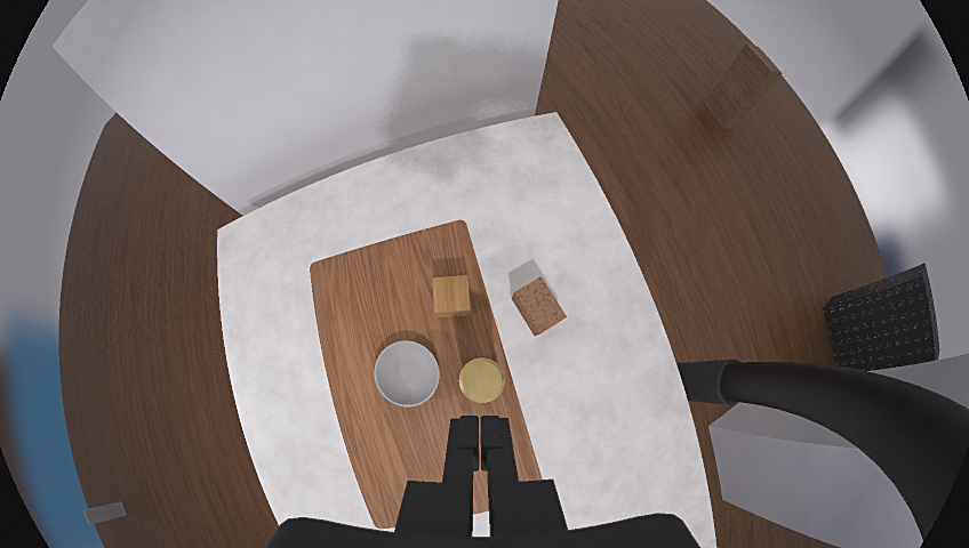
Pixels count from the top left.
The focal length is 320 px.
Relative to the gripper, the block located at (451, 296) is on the left.
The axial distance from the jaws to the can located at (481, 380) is 19.9 cm.
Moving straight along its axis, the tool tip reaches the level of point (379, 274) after 38.6 cm.
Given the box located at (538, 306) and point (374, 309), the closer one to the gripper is the box located at (538, 306).
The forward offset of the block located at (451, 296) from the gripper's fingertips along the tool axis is 32.0 cm.
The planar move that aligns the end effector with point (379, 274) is 16.6 cm left and 2.1 cm up.
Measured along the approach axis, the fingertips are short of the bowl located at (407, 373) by 31.8 cm.
